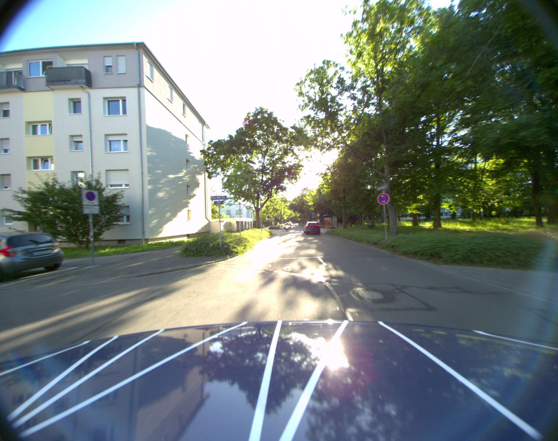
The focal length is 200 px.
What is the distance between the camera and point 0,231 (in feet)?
49.4

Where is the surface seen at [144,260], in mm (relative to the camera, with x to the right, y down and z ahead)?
(-6587, 1827, 9517)

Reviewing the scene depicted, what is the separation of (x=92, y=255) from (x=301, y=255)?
10833mm

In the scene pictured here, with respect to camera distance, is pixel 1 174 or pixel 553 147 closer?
pixel 553 147

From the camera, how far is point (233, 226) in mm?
32483

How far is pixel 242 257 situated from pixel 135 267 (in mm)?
4436

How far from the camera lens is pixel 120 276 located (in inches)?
269

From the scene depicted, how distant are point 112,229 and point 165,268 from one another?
10.8 m

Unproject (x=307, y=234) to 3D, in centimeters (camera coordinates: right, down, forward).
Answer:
(331, 146, 2345)

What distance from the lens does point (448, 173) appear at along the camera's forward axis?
41.5 feet

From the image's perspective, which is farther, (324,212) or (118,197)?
(324,212)

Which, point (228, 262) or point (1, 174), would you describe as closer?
point (228, 262)

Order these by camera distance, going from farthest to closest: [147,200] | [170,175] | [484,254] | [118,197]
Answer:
[170,175] → [147,200] → [118,197] → [484,254]

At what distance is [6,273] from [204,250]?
585 cm

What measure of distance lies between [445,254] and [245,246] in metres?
8.89

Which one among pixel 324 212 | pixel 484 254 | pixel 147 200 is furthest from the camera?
pixel 324 212

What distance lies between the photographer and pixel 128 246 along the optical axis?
1423 cm

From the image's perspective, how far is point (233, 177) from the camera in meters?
15.0

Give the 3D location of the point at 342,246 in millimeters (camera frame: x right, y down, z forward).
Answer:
(4242, 1615, 13389)

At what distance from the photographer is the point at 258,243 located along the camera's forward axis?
51.1ft

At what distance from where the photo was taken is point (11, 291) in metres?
5.69

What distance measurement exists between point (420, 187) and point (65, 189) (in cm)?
2394

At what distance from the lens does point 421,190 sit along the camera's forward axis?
15.5m
